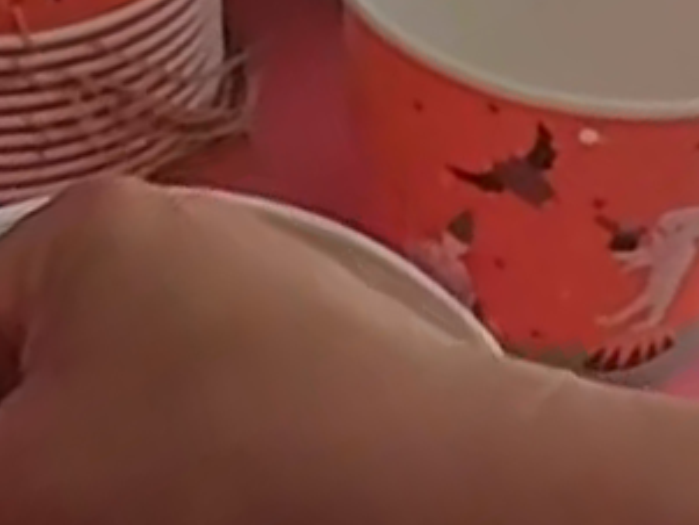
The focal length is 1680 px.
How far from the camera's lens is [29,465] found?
0.31 meters

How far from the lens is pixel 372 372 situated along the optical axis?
292 mm

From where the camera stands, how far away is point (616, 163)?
466mm

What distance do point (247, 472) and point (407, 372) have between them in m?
0.03

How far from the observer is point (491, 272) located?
50.5 centimetres

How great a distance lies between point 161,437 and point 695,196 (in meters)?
0.23

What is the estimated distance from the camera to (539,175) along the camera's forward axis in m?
0.47

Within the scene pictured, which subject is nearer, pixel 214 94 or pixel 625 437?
pixel 625 437

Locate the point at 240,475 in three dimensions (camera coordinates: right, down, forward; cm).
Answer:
(-1.8, 3.6, 29.1)

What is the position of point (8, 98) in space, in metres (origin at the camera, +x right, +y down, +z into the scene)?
(-0.111, -0.054, 0.556)

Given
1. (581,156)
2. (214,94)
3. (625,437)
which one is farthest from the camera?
(214,94)

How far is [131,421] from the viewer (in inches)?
11.89

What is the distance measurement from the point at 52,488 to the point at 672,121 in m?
0.22

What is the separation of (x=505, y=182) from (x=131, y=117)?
0.16m

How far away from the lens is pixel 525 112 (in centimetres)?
45.8

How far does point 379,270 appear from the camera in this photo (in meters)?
0.40

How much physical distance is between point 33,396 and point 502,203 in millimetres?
204

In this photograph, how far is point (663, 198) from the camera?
47.8 cm

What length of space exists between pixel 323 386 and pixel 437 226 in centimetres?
21.7

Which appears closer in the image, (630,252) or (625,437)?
(625,437)

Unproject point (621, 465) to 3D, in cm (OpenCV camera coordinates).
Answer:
(4.6, 3.4, 28.3)

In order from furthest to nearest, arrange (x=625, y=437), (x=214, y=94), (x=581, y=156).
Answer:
(x=214, y=94), (x=581, y=156), (x=625, y=437)

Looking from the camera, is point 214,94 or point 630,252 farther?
point 214,94
